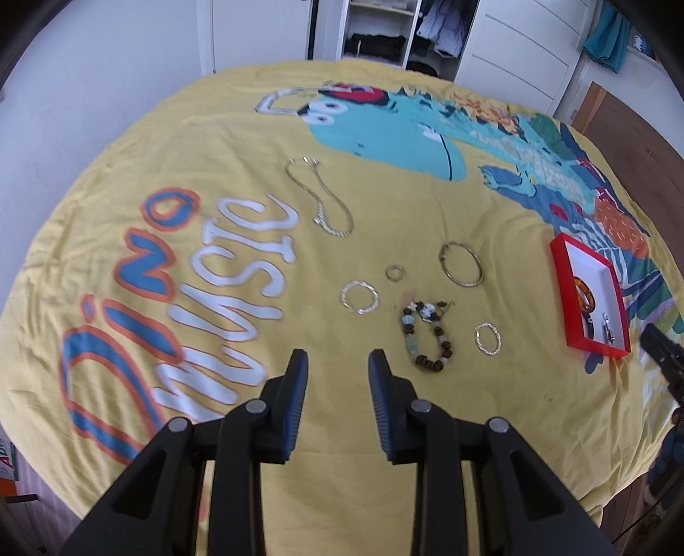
### How far away does the surface at (x=328, y=120) sit from the point where this was shot?
46.6 centimeters

### How much distance separates the camera from the surface at (x=335, y=376)?
23.0 centimeters

### The surface at (x=143, y=334) is how far from the camera?
20.9 centimeters

### If I'm looking through this camera, how far away is the surface at (x=199, y=150)?
37.6 centimeters

### Farther one, the surface at (x=346, y=153) or the surface at (x=532, y=409)?
the surface at (x=346, y=153)

### Tell me the distance from the camera to the surface at (x=288, y=160).
37.8 centimeters

### I'd like to know the distance between the surface at (x=328, y=120) and the surface at (x=288, y=160).
17.9 centimeters

